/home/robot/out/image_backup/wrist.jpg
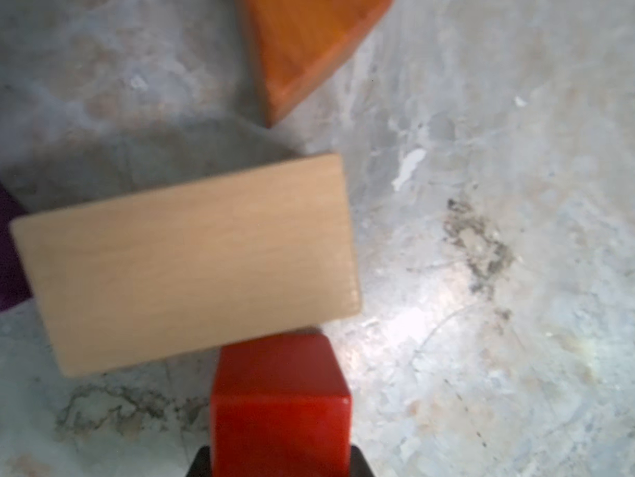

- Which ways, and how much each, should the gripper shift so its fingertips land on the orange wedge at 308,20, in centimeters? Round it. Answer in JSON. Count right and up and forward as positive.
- {"right_cm": 0, "up_cm": 10, "forward_cm": 0}
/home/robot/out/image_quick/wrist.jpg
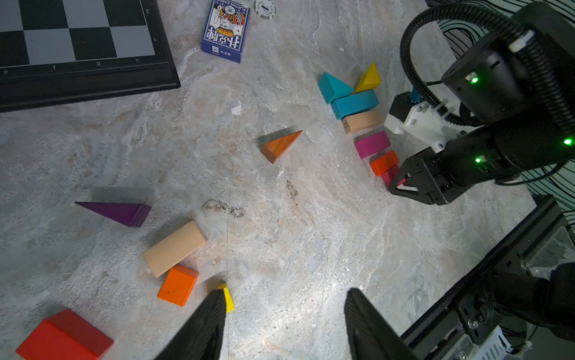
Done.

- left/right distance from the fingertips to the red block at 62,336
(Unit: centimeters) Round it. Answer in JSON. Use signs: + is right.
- {"right_cm": -20}
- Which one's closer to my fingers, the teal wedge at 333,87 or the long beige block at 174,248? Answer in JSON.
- {"answer": "long beige block"}
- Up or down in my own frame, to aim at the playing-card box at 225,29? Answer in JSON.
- {"answer": "up"}
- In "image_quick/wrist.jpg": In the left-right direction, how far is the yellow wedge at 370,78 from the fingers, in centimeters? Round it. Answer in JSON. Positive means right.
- {"right_cm": 15}
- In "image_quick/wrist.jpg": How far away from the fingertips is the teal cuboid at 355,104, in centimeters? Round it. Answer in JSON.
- {"answer_cm": 33}
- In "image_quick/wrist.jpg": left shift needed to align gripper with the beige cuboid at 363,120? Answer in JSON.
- {"answer": false}
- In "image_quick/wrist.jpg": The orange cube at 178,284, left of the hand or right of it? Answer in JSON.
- {"answer": "left"}
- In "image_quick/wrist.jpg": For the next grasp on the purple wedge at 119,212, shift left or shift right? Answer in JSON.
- {"answer": "left"}
